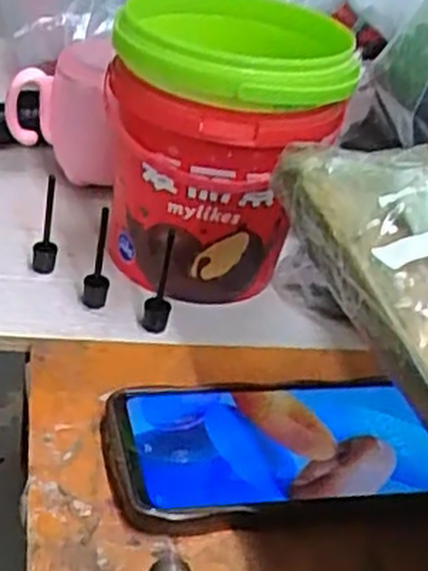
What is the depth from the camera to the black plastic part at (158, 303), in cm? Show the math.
Edges: (174, 230), (147, 331)
Actual size across the view ~ 5.8 cm
Size in the image = sqrt((174 - 147)**2 + (331 - 230)**2) = 105 px
Focal length ~ 830 px
Distance from the camera = focal length * actual size / size in the image = 830 * 5.8 / 105 = 45.8 cm
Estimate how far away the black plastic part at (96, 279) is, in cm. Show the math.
Edges: (108, 207), (91, 309)
Actual size across the view ~ 5.9 cm
Size in the image = sqrt((108 - 91)**2 + (309 - 207)**2) = 103 px
Distance from the camera = focal length * actual size / size in the image = 830 * 5.9 / 103 = 47.5 cm
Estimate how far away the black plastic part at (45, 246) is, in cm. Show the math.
Edges: (51, 174), (43, 274)
Actual size across the view ~ 5.9 cm
Size in the image = sqrt((51 - 43)**2 + (274 - 174)**2) = 100 px
Distance from the camera = focal length * actual size / size in the image = 830 * 5.9 / 100 = 49.0 cm
